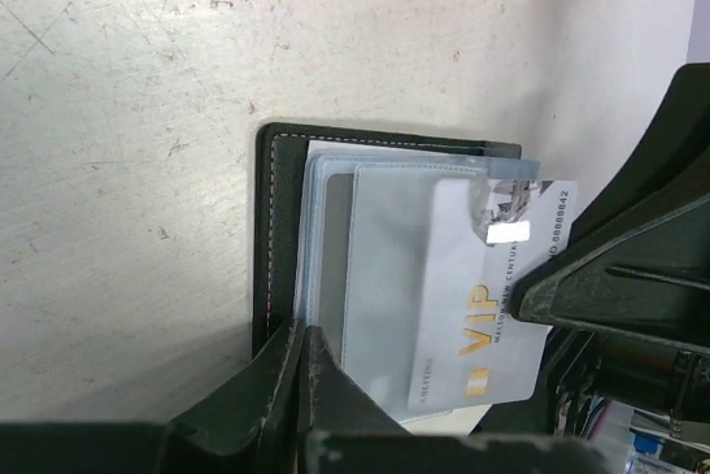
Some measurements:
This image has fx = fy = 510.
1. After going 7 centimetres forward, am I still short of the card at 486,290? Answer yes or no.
No
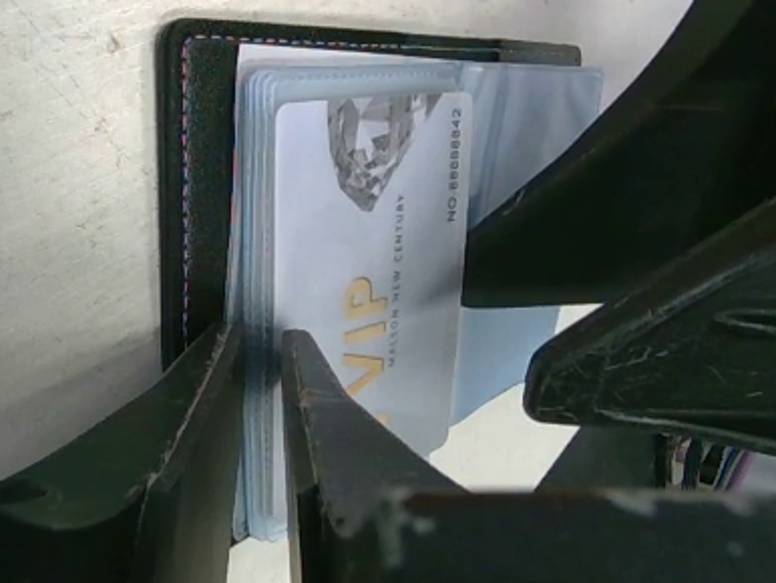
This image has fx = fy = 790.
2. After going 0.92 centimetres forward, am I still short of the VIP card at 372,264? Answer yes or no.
Yes
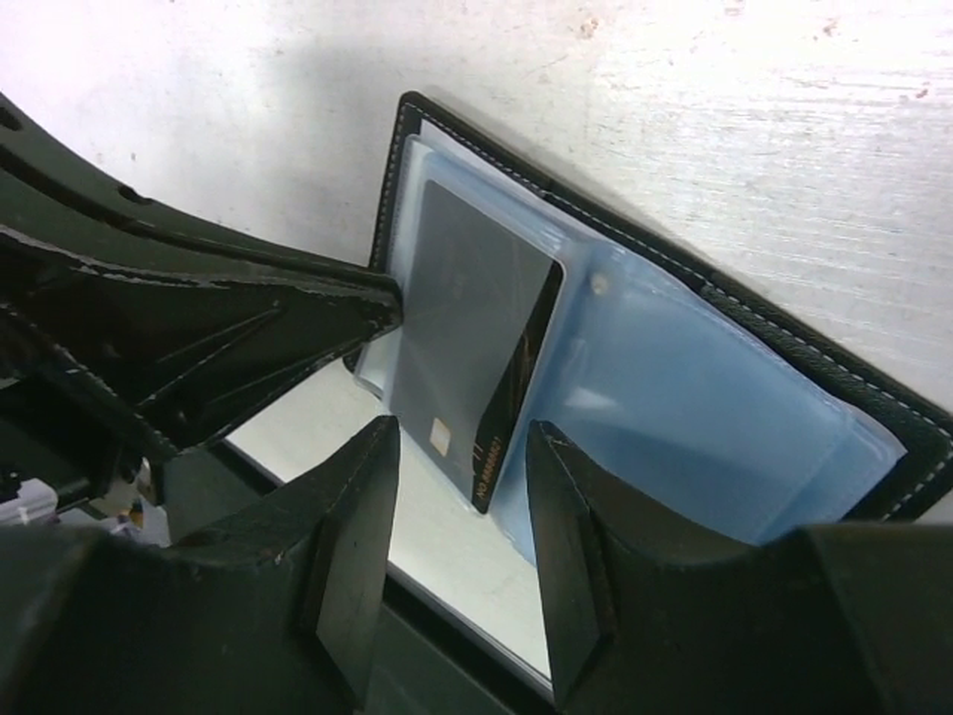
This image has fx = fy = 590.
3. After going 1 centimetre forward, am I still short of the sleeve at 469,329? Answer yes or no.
Yes
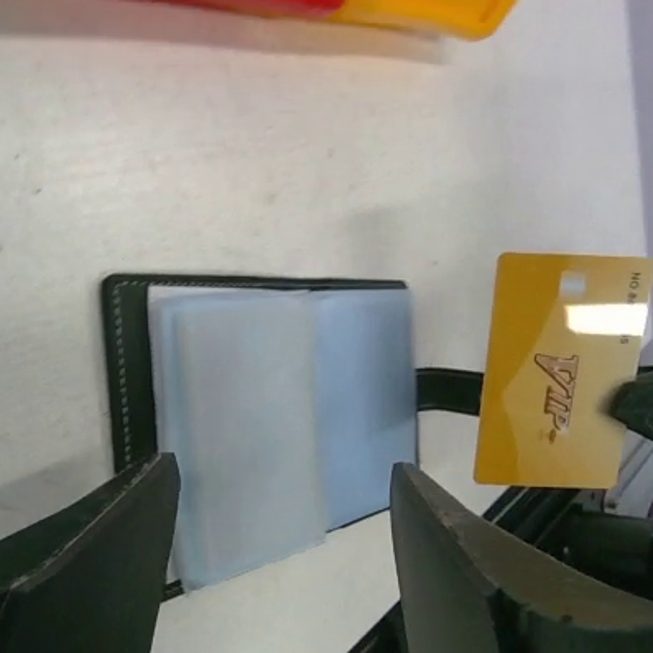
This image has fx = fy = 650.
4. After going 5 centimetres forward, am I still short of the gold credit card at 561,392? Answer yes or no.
Yes
